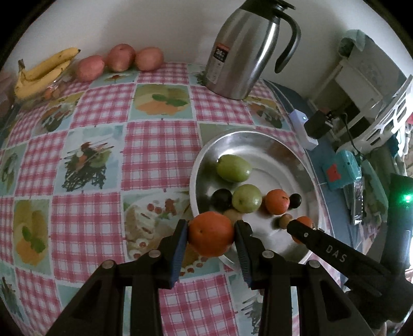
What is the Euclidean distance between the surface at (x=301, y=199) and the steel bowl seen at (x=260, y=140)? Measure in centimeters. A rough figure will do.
12 cm.
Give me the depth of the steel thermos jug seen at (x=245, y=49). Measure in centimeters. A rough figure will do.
22 cm.
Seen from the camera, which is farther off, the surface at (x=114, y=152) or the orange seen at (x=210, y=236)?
The surface at (x=114, y=152).
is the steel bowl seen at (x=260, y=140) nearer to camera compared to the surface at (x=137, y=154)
Nope.
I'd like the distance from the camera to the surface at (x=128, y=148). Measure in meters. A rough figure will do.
0.21 m.
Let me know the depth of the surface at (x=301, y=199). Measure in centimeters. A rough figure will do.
24 cm.
